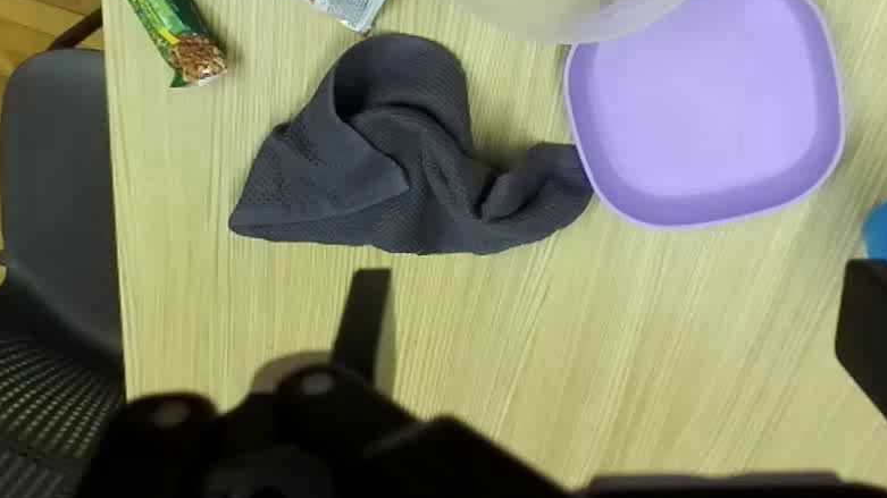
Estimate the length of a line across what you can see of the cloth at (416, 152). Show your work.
Actual size ≈ 17.6 cm
Edge pixels: (406, 253), (428, 40)
Size in pixels = √((428 − 406)² + (253 − 40)²) = 214 px
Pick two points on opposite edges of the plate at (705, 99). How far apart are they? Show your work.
Actual size ≈ 18.6 cm
Edge pixels: (578, 148), (836, 62)
Size in pixels = √((836 − 578)² + (148 − 62)²) = 272 px
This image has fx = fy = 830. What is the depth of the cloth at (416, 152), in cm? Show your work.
Depth = focal length × actual size ÷ size in pixels = 830 × 17.6 ÷ 214 = 68.3 cm
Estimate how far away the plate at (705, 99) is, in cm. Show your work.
Depth = focal length × actual size ÷ size in pixels = 830 × 18.6 ÷ 272 = 56.8 cm
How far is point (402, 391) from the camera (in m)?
0.816
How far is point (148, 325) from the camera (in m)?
0.853
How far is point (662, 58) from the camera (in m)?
0.611
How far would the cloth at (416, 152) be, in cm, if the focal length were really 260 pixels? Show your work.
Depth = focal length × actual size ÷ size in pixels = 260 × 17.6 ÷ 214 = 21.4 cm
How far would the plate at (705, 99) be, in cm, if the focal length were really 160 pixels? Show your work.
Depth = focal length × actual size ÷ size in pixels = 160 × 18.6 ÷ 272 = 10.9 cm
